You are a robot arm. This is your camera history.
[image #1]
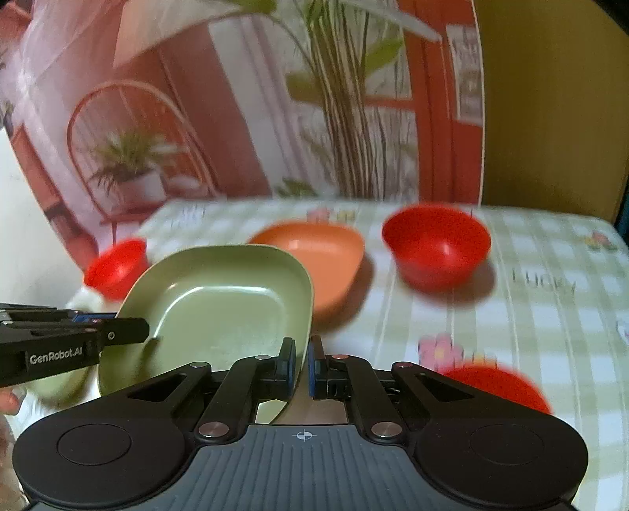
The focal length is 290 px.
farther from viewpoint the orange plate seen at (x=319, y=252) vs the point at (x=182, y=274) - The orange plate seen at (x=319, y=252).
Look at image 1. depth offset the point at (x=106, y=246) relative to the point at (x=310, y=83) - 16.9 in.
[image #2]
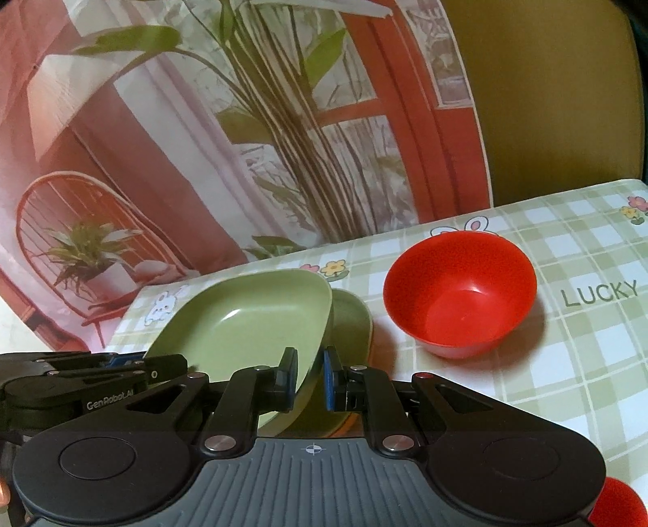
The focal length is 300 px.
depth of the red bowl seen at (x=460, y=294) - 9.5 in.
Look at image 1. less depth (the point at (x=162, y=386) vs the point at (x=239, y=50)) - The point at (x=162, y=386).
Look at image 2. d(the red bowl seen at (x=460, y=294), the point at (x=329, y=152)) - 8.9 in.
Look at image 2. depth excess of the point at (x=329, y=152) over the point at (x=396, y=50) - 4.1 in.
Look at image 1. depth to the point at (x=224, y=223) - 19.1 in.
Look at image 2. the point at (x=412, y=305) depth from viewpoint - 9.4 in.
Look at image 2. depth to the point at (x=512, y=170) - 12.2 in.
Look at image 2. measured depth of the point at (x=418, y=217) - 15.3 in.
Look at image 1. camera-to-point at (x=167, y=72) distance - 15.4 in.
